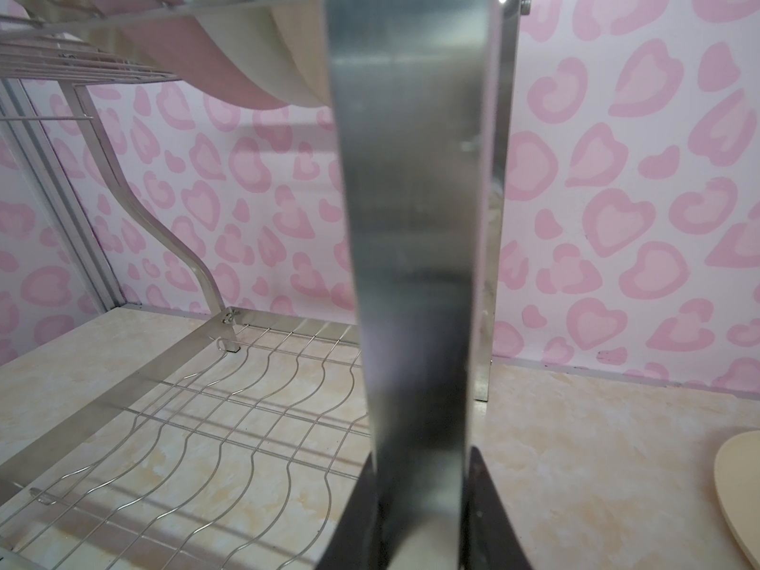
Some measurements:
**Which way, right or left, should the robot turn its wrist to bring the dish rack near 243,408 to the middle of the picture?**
left

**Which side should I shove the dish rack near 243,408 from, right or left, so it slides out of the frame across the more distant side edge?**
left

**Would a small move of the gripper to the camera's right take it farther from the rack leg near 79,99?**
yes

